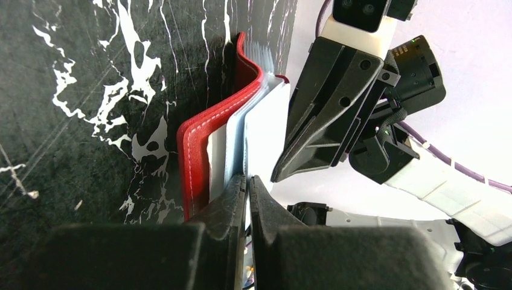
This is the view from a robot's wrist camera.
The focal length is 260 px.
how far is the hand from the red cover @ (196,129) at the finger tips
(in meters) 0.056 m
